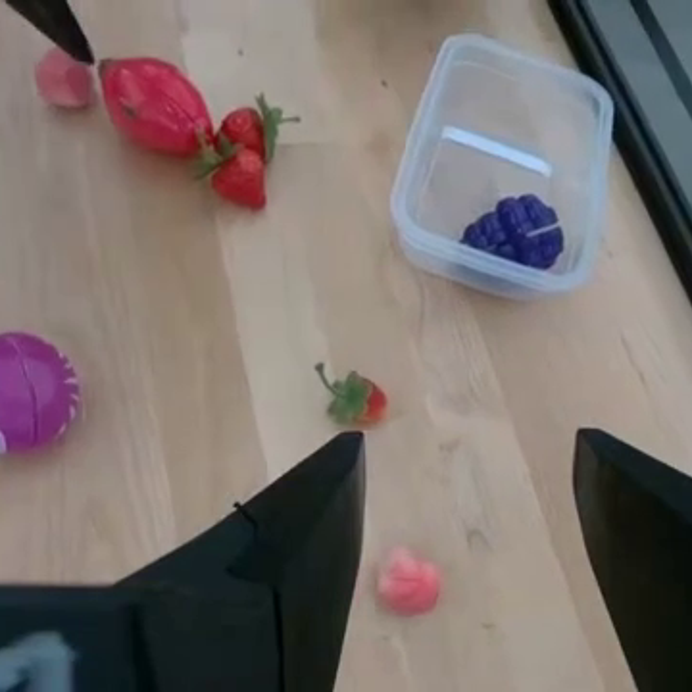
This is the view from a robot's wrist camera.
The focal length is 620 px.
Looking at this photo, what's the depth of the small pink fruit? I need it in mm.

roughly 295 millimetres

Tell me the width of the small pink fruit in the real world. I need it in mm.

roughly 30 millimetres

